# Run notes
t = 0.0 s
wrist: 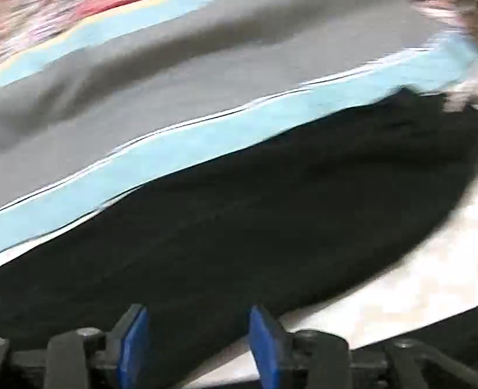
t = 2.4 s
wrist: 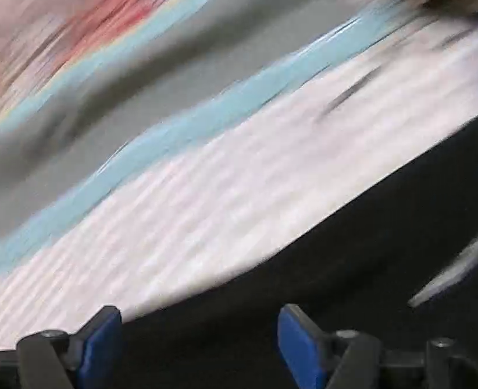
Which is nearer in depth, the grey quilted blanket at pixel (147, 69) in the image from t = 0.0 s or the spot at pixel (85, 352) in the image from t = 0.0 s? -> The spot at pixel (85, 352) in the image from t = 0.0 s
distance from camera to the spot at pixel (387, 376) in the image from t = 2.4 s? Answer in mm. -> ~81 mm
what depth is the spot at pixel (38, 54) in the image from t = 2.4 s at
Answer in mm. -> ~988 mm
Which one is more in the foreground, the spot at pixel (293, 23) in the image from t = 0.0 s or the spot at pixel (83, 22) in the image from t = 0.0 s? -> The spot at pixel (293, 23) in the image from t = 0.0 s
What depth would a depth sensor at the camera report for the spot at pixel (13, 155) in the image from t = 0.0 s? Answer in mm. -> ~534 mm
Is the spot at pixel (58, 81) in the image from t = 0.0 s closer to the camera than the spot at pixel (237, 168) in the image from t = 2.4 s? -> No
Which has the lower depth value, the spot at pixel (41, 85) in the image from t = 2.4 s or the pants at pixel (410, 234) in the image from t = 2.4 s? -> The pants at pixel (410, 234) in the image from t = 2.4 s
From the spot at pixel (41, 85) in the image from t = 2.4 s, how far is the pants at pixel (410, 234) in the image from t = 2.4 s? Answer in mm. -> ~697 mm
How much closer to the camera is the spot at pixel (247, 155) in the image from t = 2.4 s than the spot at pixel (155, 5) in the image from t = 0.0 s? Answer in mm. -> 161 mm
